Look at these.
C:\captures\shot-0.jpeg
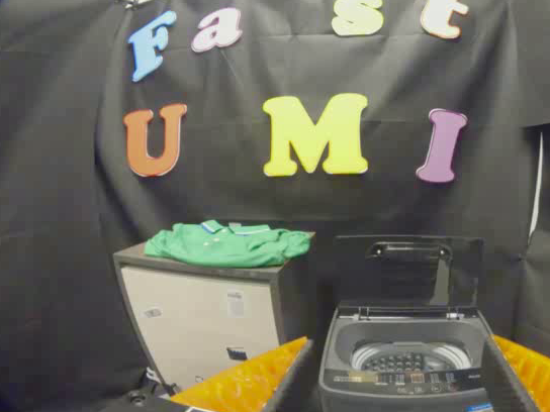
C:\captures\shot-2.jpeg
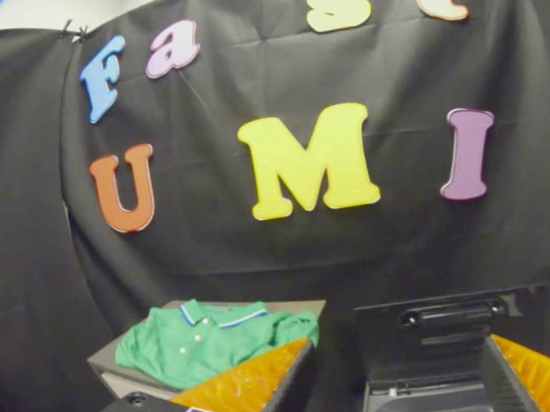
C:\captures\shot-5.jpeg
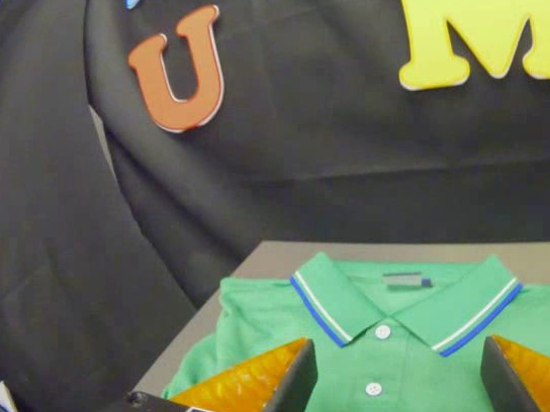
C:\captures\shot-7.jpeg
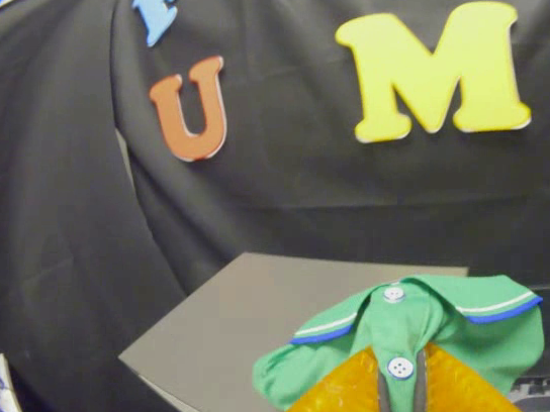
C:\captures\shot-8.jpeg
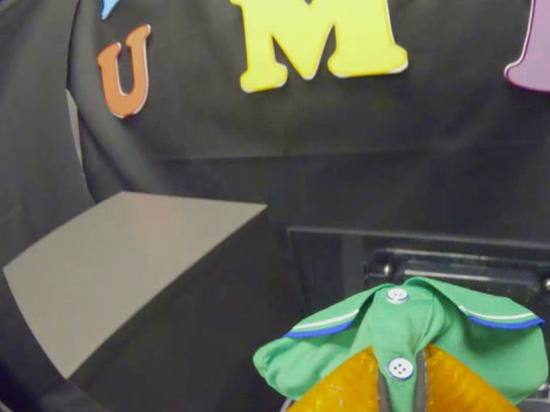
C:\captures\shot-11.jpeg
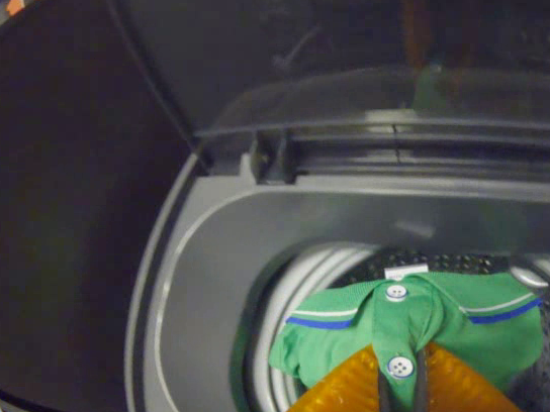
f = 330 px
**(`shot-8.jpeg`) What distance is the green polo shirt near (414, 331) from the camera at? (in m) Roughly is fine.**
0.12

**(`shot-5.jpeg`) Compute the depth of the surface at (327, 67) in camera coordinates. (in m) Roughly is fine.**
0.53

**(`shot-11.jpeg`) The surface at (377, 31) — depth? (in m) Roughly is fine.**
0.14

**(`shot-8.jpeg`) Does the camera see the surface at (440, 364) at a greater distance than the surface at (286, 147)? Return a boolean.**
false

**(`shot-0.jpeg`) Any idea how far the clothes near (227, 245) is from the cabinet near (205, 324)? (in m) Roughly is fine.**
0.19

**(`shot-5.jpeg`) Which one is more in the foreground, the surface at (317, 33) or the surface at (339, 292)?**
surface at (339, 292)

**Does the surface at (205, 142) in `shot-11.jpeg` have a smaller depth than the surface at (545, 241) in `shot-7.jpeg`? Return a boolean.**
true

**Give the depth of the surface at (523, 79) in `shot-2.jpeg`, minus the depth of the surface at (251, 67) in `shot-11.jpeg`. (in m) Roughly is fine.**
0.46

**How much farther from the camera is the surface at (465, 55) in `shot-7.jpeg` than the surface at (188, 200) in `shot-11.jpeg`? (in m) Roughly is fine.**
0.24

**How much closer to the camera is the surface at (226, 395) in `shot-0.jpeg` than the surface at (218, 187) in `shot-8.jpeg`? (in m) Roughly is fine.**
0.77

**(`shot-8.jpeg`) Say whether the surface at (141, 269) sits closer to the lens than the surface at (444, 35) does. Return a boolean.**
true

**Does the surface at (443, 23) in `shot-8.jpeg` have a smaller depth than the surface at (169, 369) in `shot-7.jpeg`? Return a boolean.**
false

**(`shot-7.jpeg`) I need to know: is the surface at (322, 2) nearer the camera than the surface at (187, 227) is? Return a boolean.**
true

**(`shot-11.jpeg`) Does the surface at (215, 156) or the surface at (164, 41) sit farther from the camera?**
surface at (215, 156)

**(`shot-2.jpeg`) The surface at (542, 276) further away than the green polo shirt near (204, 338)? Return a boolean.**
true

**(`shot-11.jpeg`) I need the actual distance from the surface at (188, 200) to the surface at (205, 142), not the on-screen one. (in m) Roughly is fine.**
0.05

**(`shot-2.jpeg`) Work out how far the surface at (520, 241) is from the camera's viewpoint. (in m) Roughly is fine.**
0.71

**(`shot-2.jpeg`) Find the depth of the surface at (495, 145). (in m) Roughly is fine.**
0.72

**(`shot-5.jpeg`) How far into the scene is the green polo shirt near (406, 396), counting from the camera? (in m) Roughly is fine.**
0.14

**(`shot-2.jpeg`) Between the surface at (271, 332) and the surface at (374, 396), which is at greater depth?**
surface at (374, 396)

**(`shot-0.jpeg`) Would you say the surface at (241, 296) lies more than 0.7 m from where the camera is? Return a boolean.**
false

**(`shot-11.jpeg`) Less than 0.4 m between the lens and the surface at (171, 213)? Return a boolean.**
true

